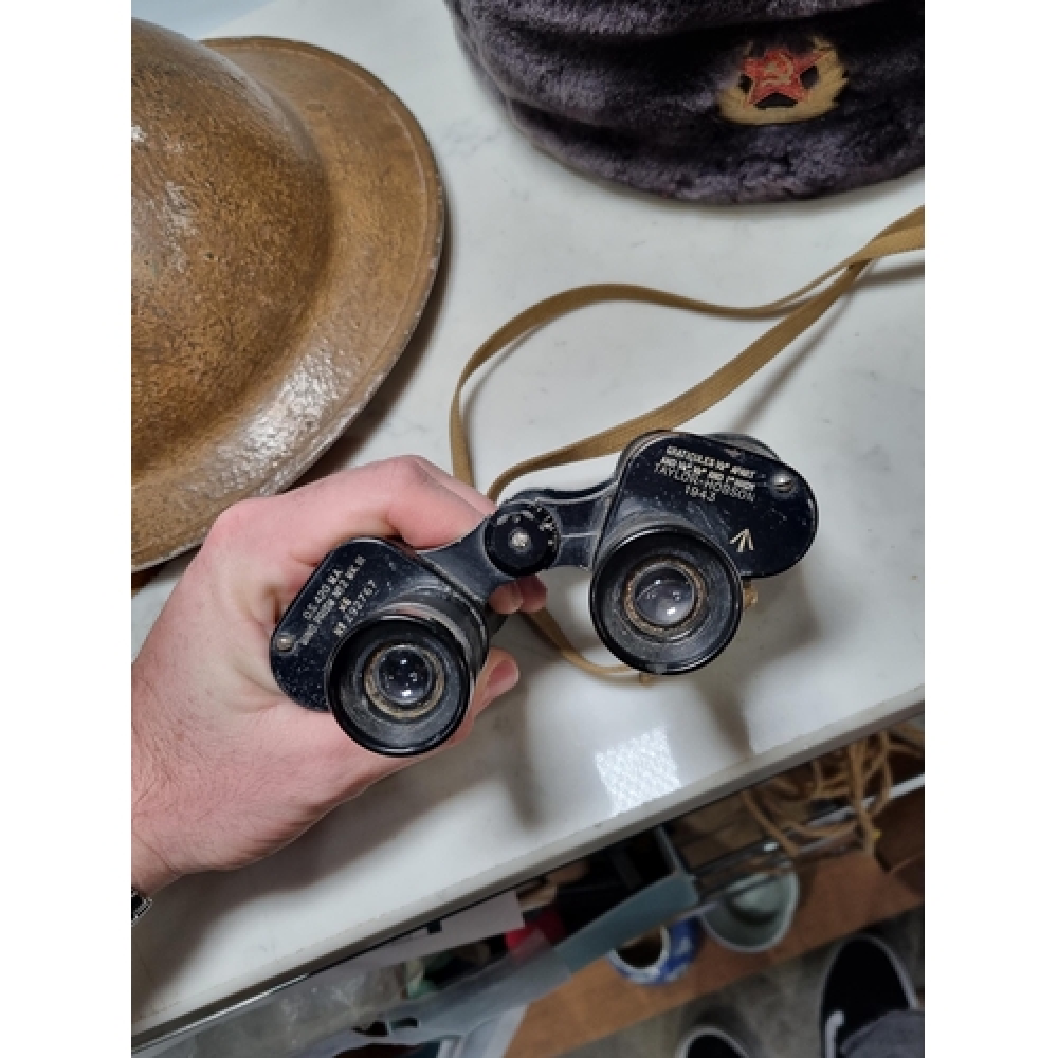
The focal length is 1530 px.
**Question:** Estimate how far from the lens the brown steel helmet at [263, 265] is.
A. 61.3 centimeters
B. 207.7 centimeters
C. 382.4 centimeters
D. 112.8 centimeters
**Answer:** A

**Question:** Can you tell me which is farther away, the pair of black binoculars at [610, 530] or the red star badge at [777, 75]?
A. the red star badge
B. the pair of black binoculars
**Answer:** A

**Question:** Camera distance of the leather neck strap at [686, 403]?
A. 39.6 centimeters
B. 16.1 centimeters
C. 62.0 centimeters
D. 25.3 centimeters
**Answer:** C

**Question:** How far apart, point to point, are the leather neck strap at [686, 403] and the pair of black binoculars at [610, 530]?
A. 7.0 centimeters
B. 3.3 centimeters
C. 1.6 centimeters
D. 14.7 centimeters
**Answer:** D

